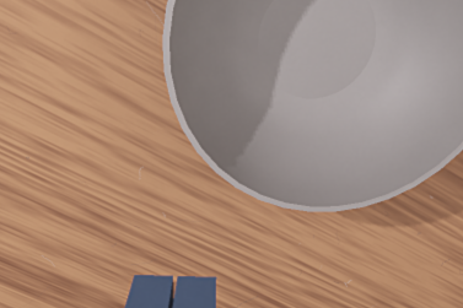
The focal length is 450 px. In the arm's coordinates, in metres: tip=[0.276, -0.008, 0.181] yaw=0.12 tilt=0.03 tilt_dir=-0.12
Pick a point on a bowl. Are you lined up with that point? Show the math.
Bowl: at (338, 71)
Spot straight below the gripper: (194, 124)
Offset right in the image ≈ 0.080 m
Offset up in the image ≈ 0.033 m
Image right, in the arm's axes = (cos(yaw), sin(yaw)) = (cos(0.12), sin(0.12)) = (0.993, 0.120)
Image up, in the arm's axes = (-sin(yaw), cos(yaw)) = (-0.120, 0.993)
Move = offset right × image right + offset up × image up = 0.080 × (0.993, 0.120) + 0.033 × (-0.120, 0.993) = (0.075, 0.042) m
Goal = tip + move = (0.276, -0.008) + (0.075, 0.042) = (0.351, 0.034) m
Distance to move = √(0.075² + 0.042²) = 0.086 m
Lined up (within 0.02 m)? 0.086 ≥ 0.02, so no
